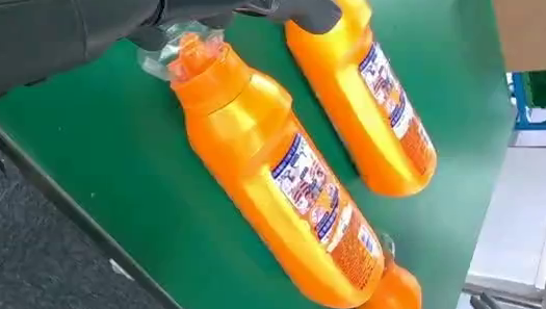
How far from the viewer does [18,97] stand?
230 millimetres

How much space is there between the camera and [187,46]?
0.268 m

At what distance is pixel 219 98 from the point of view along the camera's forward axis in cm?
27.8

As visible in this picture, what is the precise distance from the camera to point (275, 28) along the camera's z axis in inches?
15.32
